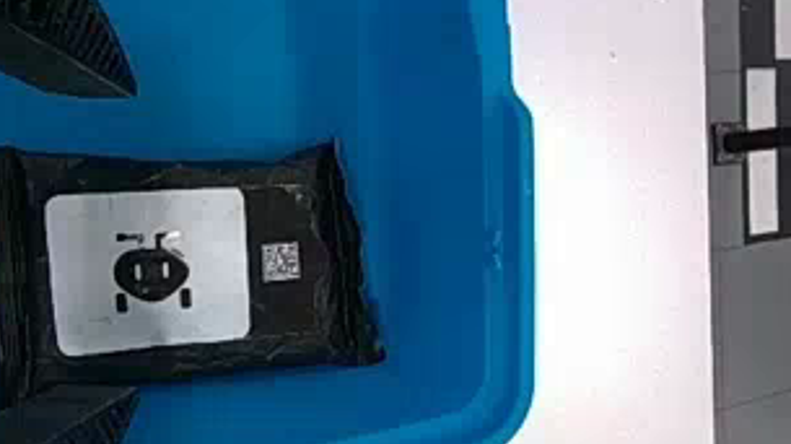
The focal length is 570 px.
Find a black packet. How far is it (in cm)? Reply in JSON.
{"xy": [175, 273], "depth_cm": 20.7}
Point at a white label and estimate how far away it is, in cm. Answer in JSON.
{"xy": [146, 247], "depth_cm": 20.3}
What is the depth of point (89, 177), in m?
0.200
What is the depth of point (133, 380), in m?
0.214
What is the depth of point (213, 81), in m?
0.224
